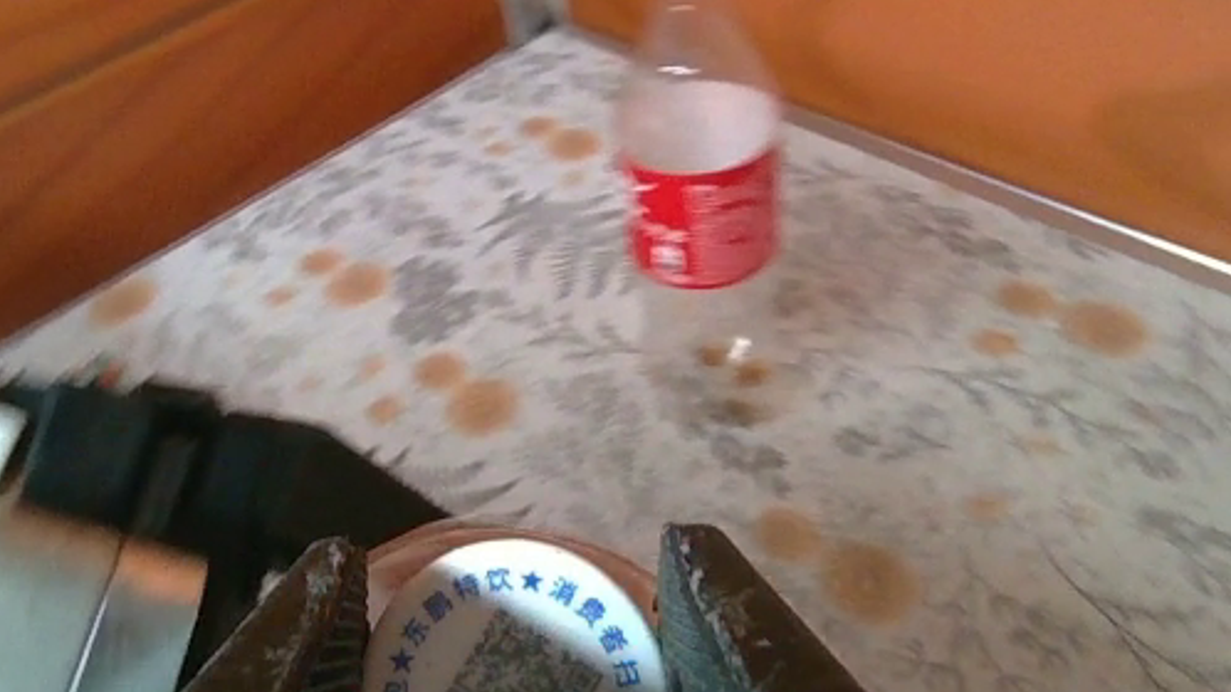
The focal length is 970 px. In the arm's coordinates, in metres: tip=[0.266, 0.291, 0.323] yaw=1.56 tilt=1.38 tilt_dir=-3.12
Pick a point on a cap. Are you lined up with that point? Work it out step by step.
Cap: at (515, 675)
Where the gripper would land if lowered straight down: below the picture
Gap right in the picture ≈ 0.004 m
Gap up in the picture ≈ -0.022 m, ignoring height (the point only appears above the landing spot because of the viewpoint)
Picture right, in the arm's axes = (cos(yaw), sin(yaw)) = (cos(1.56), sin(1.56)) = (0.011, 1.000)
Picture up, in the arm's axes = (-sin(yaw), cos(yaw)) = (-1.000, 0.011)
Move = gap right * picture right + gap up * picture up = 0.004 * (0.011, 1.000) + (-0.022) * (-1.000, 0.011) = (0.022, 0.004) m
Goal = tip + move = (0.266, 0.291) + (0.022, 0.004) = (0.288, 0.295) m
Distance to move = sqrt(0.022^2 + 0.004^2) = 0.022 m
Lined up (within 0.02 m)? 0.022 >= 0.02, so no
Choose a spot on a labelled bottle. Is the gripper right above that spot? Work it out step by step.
Labelled bottle: at (700, 102)
Where the gripper would land if lowered straight down: below the picture
Gap right in the picture ≈ 0.061 m
Gap up in the picture ≈ 0.284 m
Picture right, in the arm's axes = (cos(yaw), sin(yaw)) = (cos(1.56), sin(1.56)) = (0.011, 1.000)
Picture up, in the arm's axes = (-sin(yaw), cos(yaw)) = (-1.000, 0.011)
Move = gap right * picture right + gap up * picture up = 0.061 * (0.011, 1.000) + 0.284 * (-1.000, 0.011) = (-0.283, 0.064) m
Goal = tip + move = (0.266, 0.291) + (-0.283, 0.064) = (-0.017, 0.355) m
Distance to move = sqrt((-0.283)^2 + 0.064^2) = 0.290 m
Lined up (within 0.02 m)? 0.290 >= 0.02, so no
